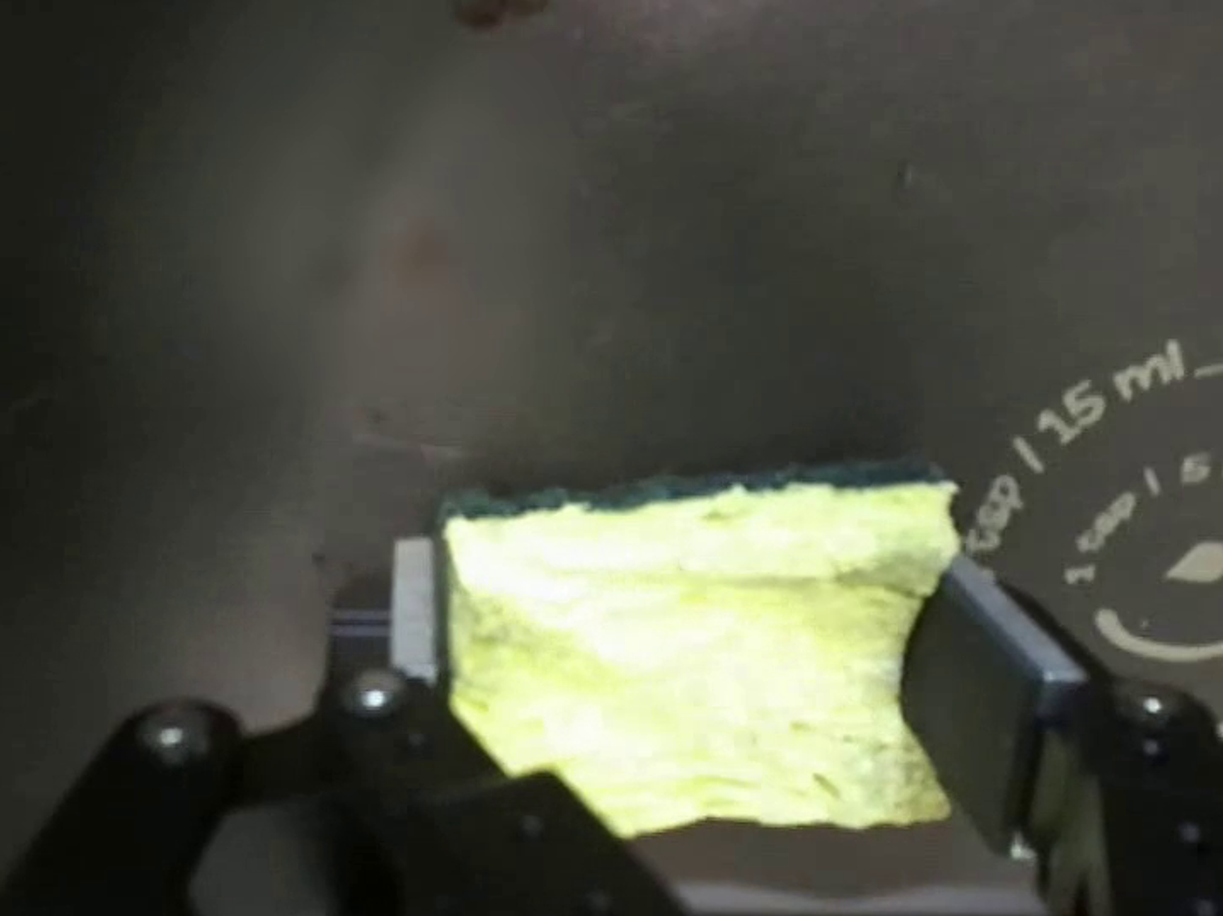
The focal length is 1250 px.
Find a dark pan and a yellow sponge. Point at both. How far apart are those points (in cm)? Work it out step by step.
Dark pan: pixel (162, 254), depth ~ 15.7 cm
Yellow sponge: pixel (707, 663), depth ~ 15.2 cm
Offset across the image ~ 8.4 cm
Depth offset = 15.7 - 15.2 = 0.5 cm
Straight-line distance = sqrt(offset across the image**2 + depth offset**2) = sqrt(8.4**2 + 0.5**2) = 8.4 cm
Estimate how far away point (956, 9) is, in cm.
13.9
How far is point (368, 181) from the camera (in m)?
0.156
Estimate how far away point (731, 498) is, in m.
0.147
